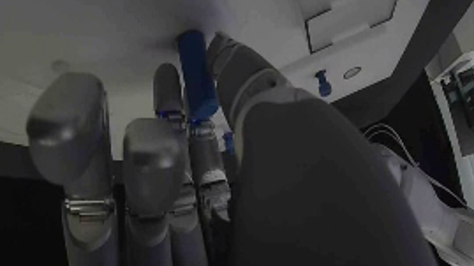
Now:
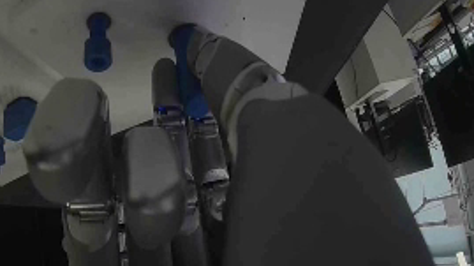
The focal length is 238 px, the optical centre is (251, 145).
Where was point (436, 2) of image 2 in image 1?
out of view
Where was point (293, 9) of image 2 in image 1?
[402, 45]
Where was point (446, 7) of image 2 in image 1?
out of view
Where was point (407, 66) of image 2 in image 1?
out of view
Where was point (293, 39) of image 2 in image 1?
[399, 57]
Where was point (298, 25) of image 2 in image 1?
[403, 50]
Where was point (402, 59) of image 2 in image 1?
out of view
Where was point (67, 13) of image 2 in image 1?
[309, 68]
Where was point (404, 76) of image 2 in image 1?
out of view
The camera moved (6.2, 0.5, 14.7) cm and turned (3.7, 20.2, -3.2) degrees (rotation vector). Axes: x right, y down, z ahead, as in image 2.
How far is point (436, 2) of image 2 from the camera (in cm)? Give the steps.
Same point in image 1: out of view, so can't triangulate
Depth by eye ≈ 70.6 cm
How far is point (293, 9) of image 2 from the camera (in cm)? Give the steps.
Same point in image 1: (402, 45)
Lens distortion: too large to triangulate
Depth by eye ≈ 15.8 cm
